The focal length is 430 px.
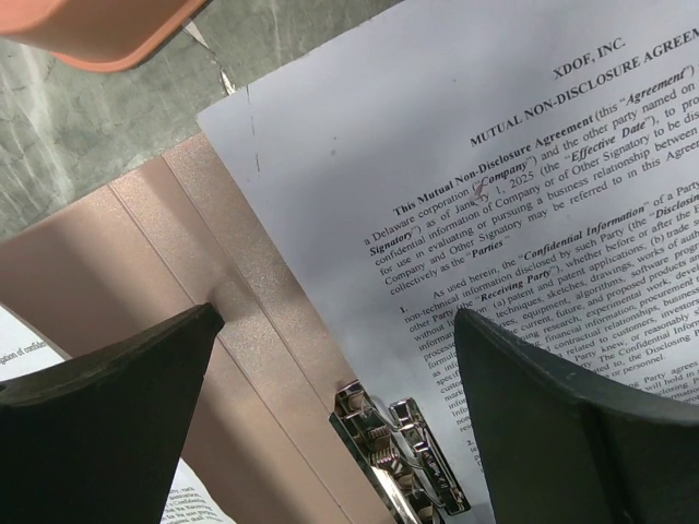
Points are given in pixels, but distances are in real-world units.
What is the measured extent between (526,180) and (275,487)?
159 mm

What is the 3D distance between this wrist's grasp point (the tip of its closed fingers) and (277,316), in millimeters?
19

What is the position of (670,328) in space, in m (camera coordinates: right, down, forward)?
(0.117, 0.023, 0.154)

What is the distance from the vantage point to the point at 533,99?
124 millimetres

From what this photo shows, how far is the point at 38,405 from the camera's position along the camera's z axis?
67mm

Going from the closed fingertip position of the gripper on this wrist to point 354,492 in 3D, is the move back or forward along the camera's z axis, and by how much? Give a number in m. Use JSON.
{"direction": "forward", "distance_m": 0.036}

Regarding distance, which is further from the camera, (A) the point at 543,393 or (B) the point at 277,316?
(B) the point at 277,316

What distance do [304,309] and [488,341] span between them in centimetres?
6.5

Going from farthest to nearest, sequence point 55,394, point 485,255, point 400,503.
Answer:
point 400,503
point 485,255
point 55,394

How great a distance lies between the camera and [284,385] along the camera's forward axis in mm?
163

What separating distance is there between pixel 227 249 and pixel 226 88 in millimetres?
50

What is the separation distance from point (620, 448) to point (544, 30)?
0.359ft

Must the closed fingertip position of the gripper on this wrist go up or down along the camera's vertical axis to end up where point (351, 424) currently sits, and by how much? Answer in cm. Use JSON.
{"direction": "down", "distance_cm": 4.4}

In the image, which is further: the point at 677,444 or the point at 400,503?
the point at 400,503

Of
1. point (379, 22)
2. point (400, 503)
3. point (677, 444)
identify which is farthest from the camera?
point (400, 503)

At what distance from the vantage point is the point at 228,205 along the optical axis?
0.447 ft

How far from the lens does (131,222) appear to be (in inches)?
5.43

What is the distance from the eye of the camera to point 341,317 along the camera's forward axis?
152mm

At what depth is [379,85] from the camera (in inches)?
4.83

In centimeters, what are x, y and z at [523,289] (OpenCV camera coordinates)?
(6.1, 0.9, 14.8)

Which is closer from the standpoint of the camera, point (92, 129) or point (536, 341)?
point (92, 129)

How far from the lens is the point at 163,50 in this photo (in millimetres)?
119

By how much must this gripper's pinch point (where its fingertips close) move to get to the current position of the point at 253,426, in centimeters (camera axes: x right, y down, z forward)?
(-3.2, 4.7, 2.2)

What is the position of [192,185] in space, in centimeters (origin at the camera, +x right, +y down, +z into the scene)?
(-4.9, -2.5, 13.3)

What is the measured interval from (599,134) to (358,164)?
0.073 meters

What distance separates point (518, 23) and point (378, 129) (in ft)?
0.155

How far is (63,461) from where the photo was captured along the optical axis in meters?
0.073
